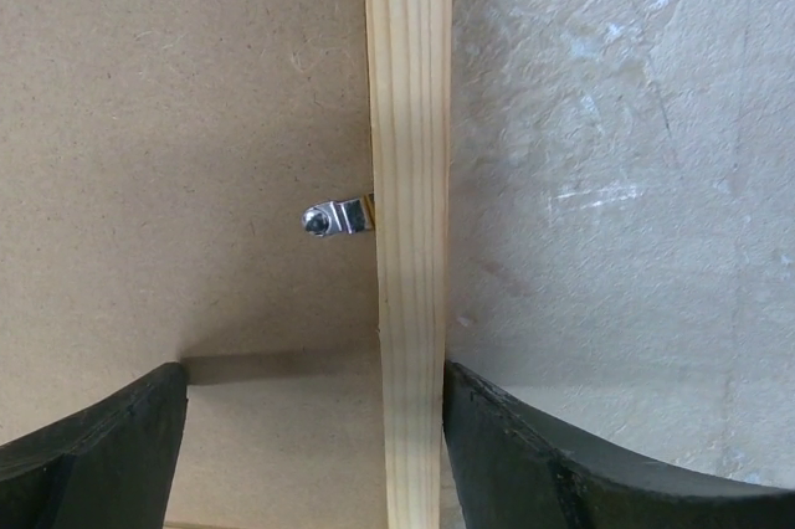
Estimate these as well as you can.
Say whether the small metal clip is less than 7 cm from the pincer tips. True or false?

true

